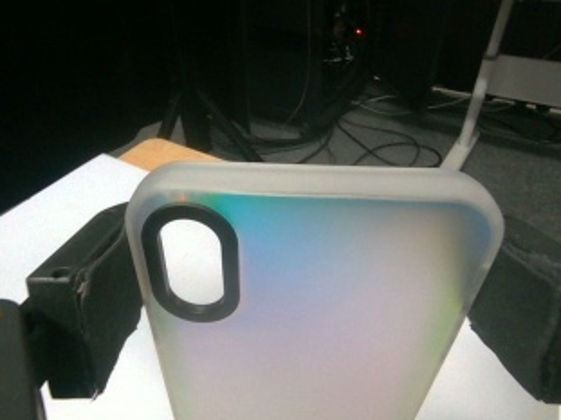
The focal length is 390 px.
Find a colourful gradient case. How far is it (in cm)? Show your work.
Location: (359, 246)
Opposite edges: (143, 291), (477, 291)
Size in pixels = 477 - 143 = 334 px
Physical size ~ 6.4 cm
Depth = focal length * physical size / size in pixels = 390 * 6.4 / 334 = 7.5 cm
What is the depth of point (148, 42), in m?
1.44
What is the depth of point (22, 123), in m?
1.09
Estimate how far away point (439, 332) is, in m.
0.08
